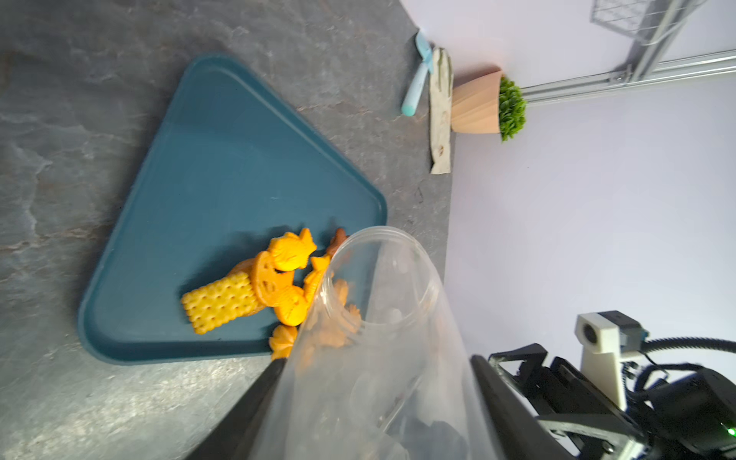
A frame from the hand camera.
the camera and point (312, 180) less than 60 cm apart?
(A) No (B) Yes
B

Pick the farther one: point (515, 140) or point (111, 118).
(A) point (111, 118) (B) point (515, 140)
B

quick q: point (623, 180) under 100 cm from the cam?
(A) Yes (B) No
A

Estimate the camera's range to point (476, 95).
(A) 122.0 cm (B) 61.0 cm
B

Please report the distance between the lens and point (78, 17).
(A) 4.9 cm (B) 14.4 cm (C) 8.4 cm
B

